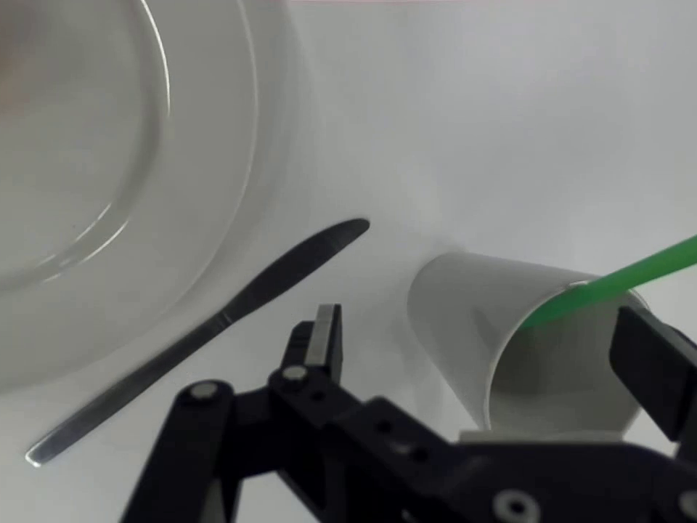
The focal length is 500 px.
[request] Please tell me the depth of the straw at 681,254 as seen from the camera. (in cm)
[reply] 14.0 cm
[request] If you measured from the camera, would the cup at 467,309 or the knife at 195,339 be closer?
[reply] the cup
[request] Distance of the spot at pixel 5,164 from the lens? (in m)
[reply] 0.211 m
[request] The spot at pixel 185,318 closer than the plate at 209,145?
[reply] no
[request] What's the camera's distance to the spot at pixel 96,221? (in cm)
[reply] 22.5 cm
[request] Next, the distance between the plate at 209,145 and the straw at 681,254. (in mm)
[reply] 184 mm
